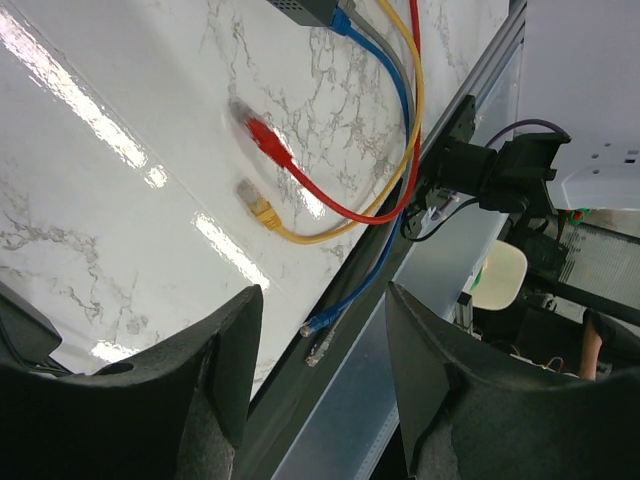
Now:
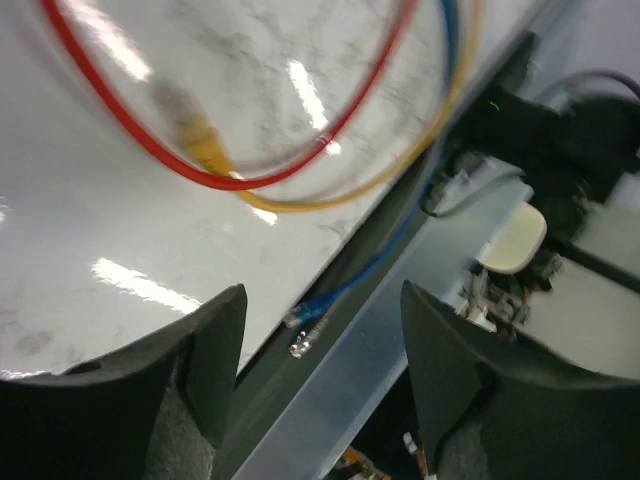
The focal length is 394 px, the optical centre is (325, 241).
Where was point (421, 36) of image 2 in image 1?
[384, 105]
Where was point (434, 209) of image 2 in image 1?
[413, 236]
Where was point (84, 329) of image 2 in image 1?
[166, 318]
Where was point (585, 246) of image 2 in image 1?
[575, 284]
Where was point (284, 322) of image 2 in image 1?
[300, 332]
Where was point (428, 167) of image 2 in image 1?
[401, 200]
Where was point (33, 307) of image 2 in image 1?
[140, 296]
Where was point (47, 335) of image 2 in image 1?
[144, 320]
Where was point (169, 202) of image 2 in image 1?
[222, 224]
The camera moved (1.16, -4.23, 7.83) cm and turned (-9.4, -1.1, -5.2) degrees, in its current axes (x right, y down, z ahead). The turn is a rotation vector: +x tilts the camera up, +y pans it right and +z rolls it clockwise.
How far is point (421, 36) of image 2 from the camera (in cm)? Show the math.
Same point in image 1: (384, 105)
Lens distortion: small
With the camera's turn undone = (384, 105) rotated by (9.4, 1.1, 5.2) degrees = (413, 34)
Parallax in x = 413 - 421 = -8 px, too small to triangulate
Depth by eye ~ 26.7 cm
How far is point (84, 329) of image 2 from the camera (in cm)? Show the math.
Same point in image 1: (166, 318)
Lens distortion: small
With the camera's turn undone = (166, 318) rotated by (9.4, 1.1, 5.2) degrees = (174, 238)
Parallax in y = 238 - 329 = -91 px
Pixels from centre = 238 - 241 = -3 px
Depth = (focal length * move down - pixels from centre * move ahead) / parallax = (394 * (-4.23) - (-3) * 7.83) / (-91) = (-1666.62 - (-23.49)) / (-91) = -1643.13 / (-91) = 18.1 cm
